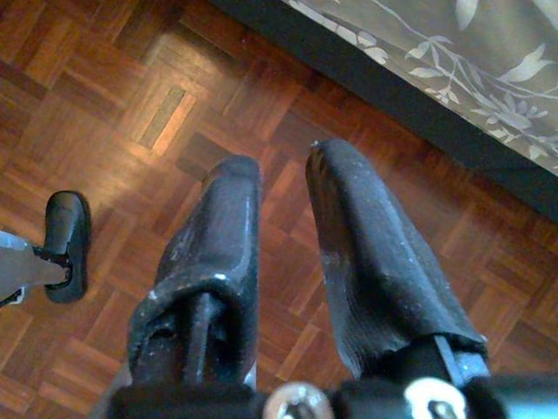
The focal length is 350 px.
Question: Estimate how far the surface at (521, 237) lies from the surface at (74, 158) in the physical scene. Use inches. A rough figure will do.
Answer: 37

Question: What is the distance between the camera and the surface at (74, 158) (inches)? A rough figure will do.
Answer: 26

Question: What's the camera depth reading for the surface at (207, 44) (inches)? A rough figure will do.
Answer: 25

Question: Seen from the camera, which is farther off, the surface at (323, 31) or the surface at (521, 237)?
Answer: surface at (521, 237)

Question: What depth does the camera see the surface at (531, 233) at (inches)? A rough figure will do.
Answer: 29

